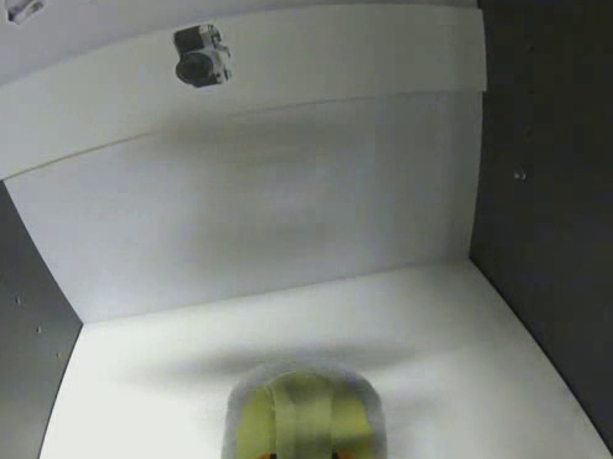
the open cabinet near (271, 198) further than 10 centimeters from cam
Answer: yep
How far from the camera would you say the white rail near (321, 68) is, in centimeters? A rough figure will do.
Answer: 23 centimeters
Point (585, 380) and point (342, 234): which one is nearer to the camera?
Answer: point (585, 380)
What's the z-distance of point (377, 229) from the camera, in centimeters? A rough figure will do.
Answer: 30 centimeters
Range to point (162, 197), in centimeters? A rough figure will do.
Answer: 26 centimeters
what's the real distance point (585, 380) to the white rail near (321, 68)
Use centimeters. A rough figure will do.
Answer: 26 centimeters
